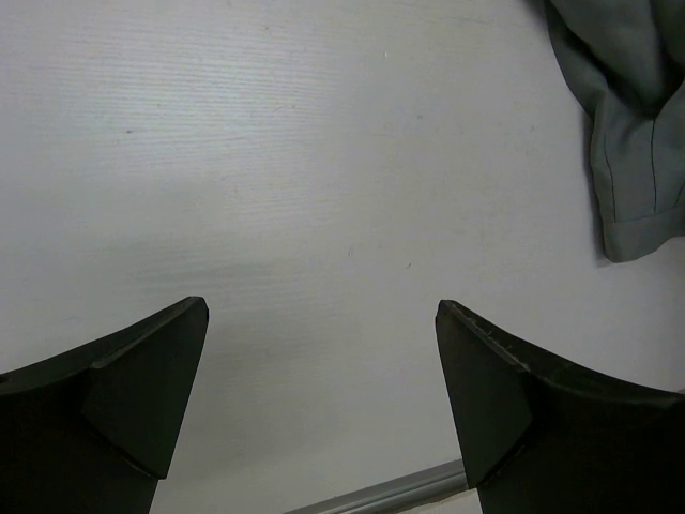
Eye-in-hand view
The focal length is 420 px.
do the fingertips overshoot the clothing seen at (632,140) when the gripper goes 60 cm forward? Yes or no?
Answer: yes
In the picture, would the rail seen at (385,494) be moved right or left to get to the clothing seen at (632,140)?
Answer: right
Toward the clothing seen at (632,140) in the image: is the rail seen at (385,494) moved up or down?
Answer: up
